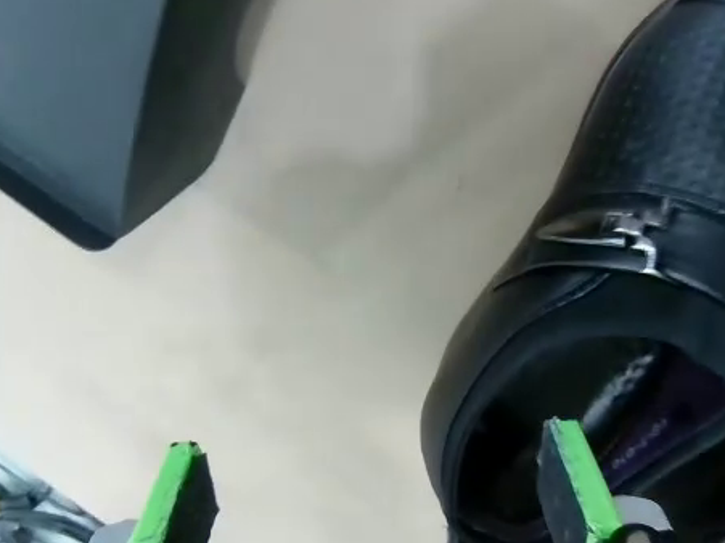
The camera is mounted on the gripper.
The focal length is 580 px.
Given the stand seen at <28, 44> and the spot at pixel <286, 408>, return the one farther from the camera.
spot at pixel <286, 408>

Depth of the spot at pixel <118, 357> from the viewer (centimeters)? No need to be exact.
31

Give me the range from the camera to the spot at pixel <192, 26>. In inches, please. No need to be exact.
6

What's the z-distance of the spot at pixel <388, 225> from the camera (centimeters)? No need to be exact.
24

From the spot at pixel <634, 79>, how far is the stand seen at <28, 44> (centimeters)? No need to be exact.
19

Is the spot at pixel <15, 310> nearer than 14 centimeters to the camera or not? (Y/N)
N

